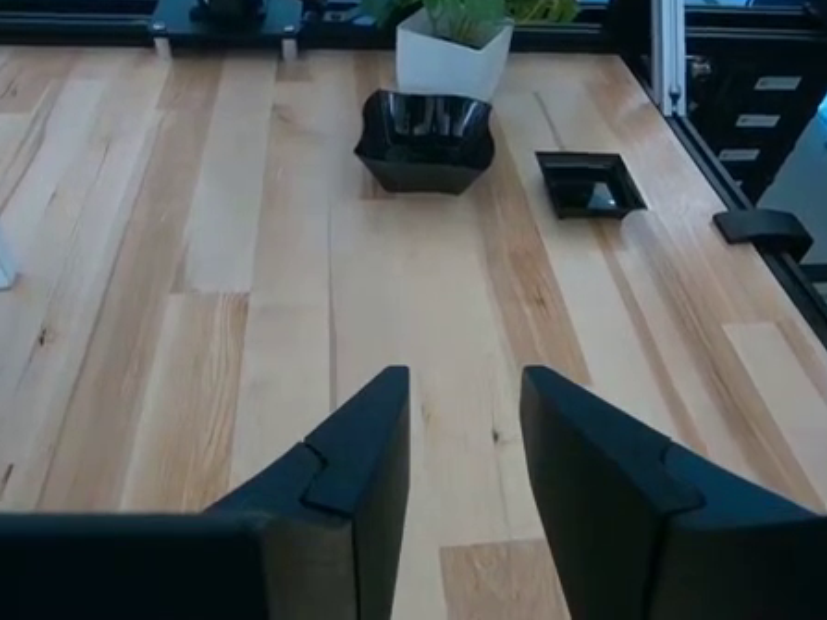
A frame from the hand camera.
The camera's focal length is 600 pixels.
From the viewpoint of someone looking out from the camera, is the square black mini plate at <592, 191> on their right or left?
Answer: right
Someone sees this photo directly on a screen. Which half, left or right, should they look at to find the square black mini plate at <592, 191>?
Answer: right
